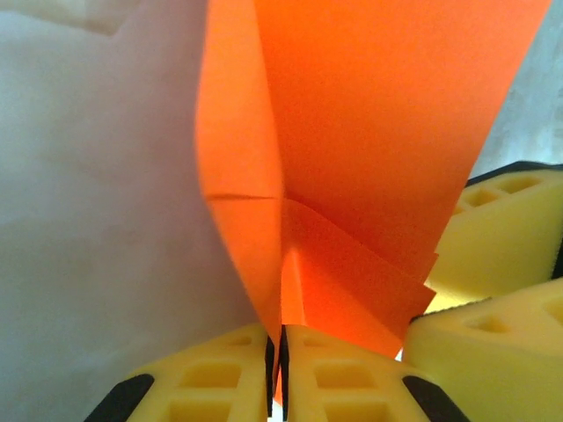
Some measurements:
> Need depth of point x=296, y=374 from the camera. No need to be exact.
0.06 meters
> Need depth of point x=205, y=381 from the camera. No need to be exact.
0.07 meters
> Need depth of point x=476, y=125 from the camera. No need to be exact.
0.08 meters
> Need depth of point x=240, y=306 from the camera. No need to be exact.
0.10 meters
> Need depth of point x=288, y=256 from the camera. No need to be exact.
0.10 meters
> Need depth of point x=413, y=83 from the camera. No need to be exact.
0.08 meters
